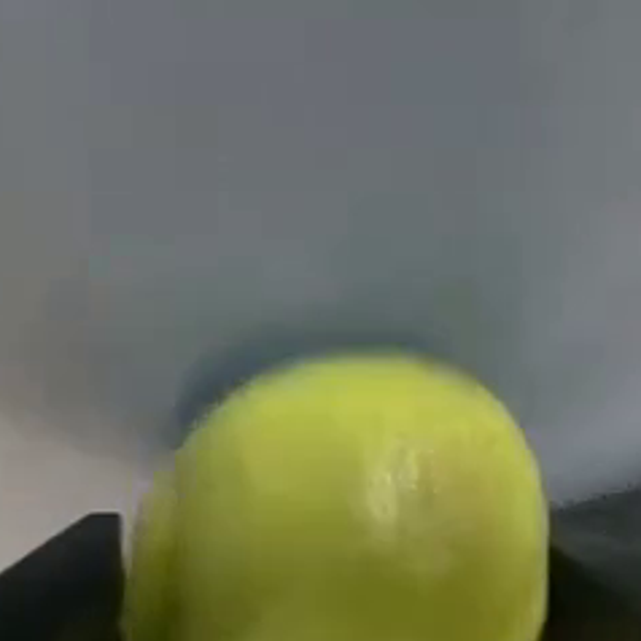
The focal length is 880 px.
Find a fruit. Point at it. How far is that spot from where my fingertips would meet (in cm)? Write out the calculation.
Where the fingertips would meet: pixel (345, 566), depth: about 10.9 cm
Fruit: pixel (335, 583), depth: about 8.6 cm
Forward = object depth - fingertip depth = 8.6 - 10.9 = -2.3 cm
Right of the fingertips: about -0.3 cm
Down from the fingertips: about -0.2 cm
Distance = sqrt(forward^2 + right^2 + down^2) = sqrt((-2.3)^2 + (-0.3)^2 + (-0.2)^2) = 2.3 cm
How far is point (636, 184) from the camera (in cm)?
9.6
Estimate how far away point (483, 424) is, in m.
0.091
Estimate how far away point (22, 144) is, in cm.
7.9
